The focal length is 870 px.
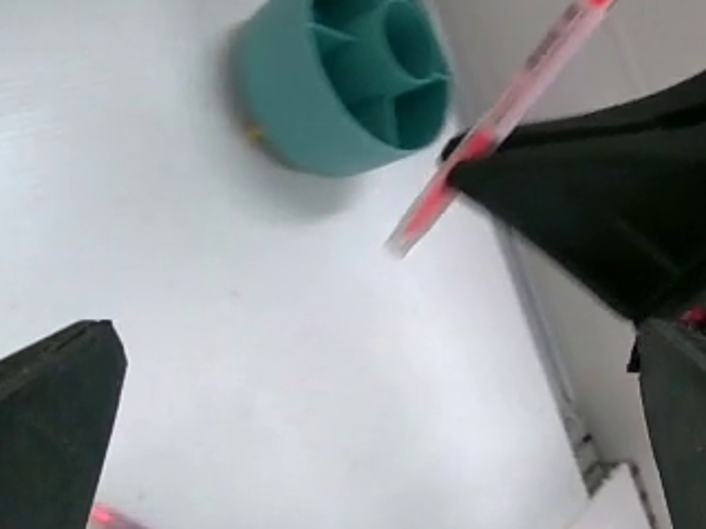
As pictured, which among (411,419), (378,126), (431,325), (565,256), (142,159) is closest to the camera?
(565,256)

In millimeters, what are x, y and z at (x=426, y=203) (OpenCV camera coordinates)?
(24, -19, 272)

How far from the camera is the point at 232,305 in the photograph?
0.592 metres

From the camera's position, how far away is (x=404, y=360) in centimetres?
70.3

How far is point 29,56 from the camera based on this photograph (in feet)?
1.722

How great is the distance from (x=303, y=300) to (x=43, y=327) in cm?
19.8

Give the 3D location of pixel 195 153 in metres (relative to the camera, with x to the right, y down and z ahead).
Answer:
(-0.107, -0.076, 0.597)

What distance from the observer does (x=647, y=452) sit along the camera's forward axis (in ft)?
2.924

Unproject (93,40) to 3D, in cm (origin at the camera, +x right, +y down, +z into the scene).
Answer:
(-16.5, -14.3, 55.9)

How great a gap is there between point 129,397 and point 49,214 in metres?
0.117

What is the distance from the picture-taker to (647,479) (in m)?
0.905

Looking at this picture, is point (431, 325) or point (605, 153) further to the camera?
point (431, 325)

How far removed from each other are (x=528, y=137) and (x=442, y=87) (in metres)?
0.403

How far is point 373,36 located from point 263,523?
13.01 inches

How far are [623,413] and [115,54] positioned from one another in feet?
2.030

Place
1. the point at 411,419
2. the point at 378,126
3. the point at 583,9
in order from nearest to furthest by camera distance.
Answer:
the point at 583,9
the point at 378,126
the point at 411,419

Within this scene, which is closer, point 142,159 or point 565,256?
point 565,256

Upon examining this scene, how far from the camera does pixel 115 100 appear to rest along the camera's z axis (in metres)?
0.561

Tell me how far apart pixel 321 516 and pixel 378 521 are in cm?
5.7

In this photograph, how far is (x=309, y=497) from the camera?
0.603m

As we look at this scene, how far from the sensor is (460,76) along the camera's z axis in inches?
34.94

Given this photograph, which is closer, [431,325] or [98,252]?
[98,252]

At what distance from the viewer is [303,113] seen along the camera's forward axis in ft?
1.932
